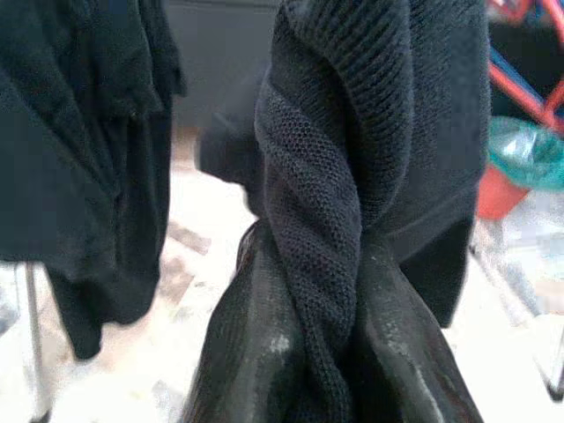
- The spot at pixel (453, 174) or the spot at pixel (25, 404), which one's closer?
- The spot at pixel (453, 174)
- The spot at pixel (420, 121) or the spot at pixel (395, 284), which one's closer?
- The spot at pixel (395, 284)
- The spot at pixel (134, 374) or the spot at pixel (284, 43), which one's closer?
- The spot at pixel (284, 43)
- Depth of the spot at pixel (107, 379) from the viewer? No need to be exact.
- 71 cm
